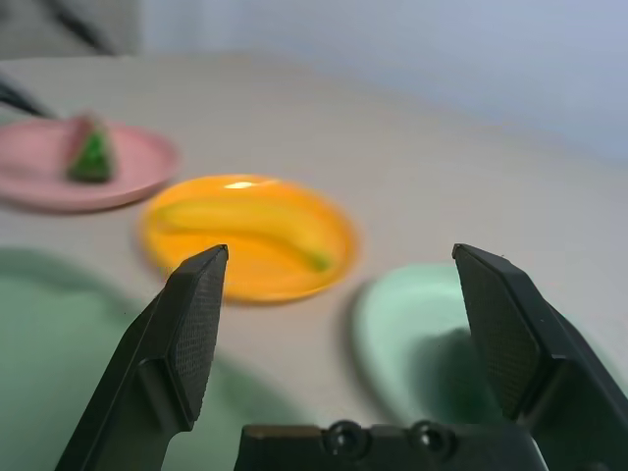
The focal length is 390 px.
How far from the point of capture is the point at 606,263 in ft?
1.39

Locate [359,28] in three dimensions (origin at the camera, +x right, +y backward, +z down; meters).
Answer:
(0.116, -0.876, -0.471)

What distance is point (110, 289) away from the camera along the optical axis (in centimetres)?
27.8

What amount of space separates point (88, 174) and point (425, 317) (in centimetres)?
33.8

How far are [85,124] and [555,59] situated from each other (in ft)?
2.63

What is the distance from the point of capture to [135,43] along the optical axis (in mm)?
1078

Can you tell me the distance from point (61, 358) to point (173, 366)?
0.19 m

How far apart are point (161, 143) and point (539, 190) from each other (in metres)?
0.52

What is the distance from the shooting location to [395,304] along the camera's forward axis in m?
0.29

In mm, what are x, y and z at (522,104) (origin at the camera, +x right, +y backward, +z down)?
(436, -780, -266)

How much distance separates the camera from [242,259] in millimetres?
328

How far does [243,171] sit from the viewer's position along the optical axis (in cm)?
46.9

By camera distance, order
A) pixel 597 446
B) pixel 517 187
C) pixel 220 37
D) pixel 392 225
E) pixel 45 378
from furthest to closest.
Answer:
pixel 220 37 → pixel 517 187 → pixel 392 225 → pixel 45 378 → pixel 597 446

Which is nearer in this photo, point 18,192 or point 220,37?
point 18,192

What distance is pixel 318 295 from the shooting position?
0.31 metres

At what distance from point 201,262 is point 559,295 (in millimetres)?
367

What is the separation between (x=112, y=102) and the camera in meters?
0.58

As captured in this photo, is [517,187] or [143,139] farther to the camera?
[517,187]

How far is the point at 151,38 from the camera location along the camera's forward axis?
1.10 m

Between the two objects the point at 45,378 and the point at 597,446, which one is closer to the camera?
the point at 597,446

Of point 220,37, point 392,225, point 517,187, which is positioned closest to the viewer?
point 392,225

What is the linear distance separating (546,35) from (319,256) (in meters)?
0.70

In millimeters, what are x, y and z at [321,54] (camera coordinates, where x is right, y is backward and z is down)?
(31, -937, -441)
